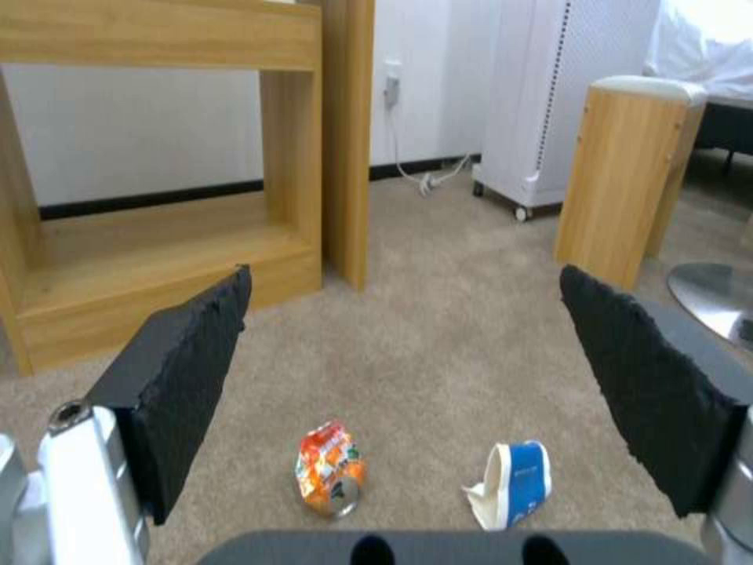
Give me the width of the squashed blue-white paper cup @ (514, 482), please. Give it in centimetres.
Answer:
9.2
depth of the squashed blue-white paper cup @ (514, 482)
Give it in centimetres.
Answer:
51.1
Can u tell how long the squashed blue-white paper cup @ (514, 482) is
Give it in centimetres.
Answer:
13.0
